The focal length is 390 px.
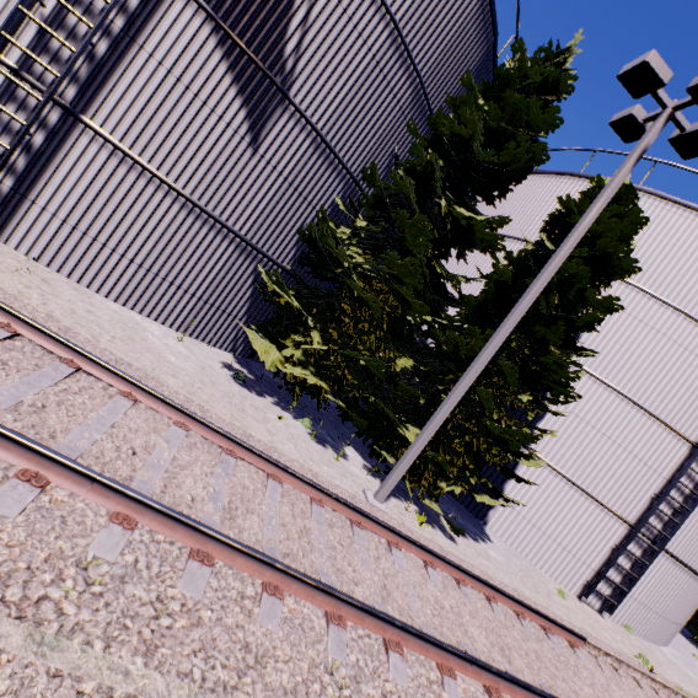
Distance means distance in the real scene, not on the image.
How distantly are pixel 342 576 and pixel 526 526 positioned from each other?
962cm

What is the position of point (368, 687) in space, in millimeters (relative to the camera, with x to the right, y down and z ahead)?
(185, 3147, 3705)

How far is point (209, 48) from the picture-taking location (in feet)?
25.5

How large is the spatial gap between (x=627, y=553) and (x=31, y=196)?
17.8 meters

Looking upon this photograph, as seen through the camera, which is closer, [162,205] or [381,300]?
[162,205]

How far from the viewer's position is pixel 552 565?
12.0m

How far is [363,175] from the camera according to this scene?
10806 mm

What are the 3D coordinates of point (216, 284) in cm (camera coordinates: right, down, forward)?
(-322, -159, 977)

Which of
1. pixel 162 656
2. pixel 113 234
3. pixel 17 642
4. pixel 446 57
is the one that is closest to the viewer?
pixel 17 642

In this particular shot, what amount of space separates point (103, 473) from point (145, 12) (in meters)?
8.24

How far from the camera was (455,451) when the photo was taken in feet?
36.7

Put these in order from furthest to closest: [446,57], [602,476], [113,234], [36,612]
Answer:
[602,476] > [446,57] > [113,234] > [36,612]

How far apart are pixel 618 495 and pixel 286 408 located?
1044 centimetres

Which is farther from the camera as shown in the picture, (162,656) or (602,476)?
(602,476)

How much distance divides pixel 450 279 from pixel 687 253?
303 inches

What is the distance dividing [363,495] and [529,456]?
14.6ft

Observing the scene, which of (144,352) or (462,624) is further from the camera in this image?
(144,352)

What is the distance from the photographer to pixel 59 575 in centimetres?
290

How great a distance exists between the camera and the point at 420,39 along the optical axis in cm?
972

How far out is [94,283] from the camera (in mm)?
8486

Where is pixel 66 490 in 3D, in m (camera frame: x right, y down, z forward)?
(-2.38, 1.20, 3.45)

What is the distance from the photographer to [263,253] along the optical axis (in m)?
10.1

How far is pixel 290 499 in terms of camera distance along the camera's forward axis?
5.78 meters
